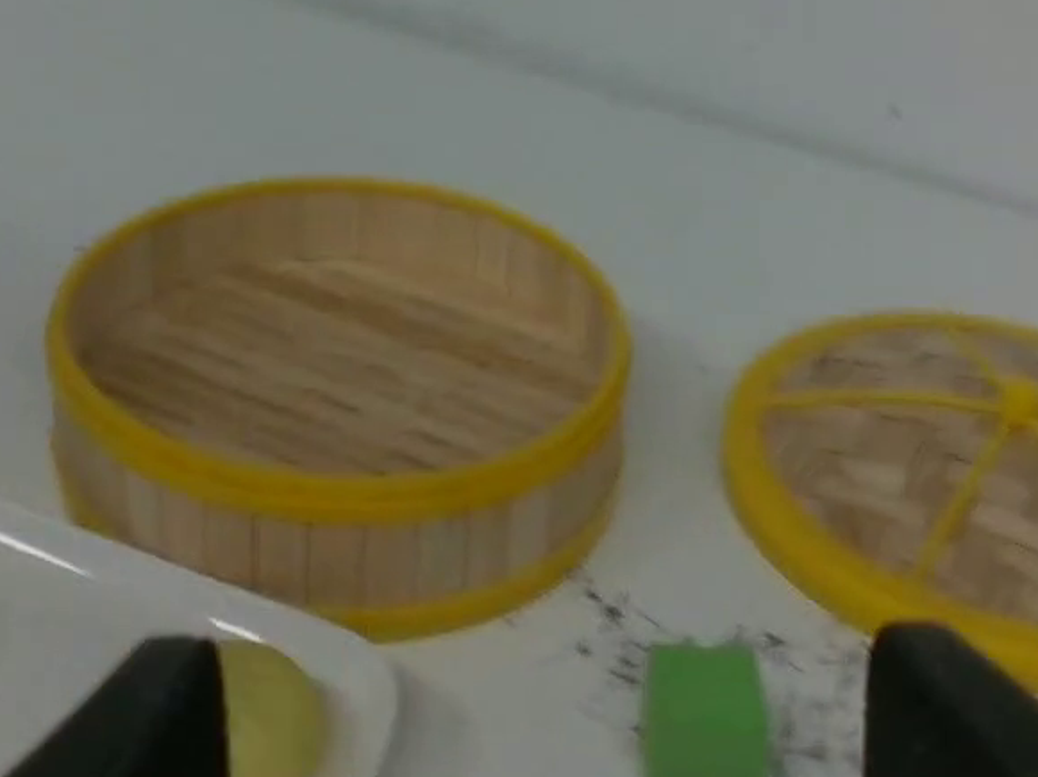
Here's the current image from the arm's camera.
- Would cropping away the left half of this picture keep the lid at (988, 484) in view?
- Yes
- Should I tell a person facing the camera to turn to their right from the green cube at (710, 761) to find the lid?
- No
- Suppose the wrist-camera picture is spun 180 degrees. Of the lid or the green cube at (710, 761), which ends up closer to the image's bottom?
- The lid
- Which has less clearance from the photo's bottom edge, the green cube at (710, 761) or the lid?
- The green cube
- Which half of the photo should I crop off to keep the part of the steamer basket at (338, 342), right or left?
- Right
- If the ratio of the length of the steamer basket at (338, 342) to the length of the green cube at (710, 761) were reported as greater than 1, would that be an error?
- No
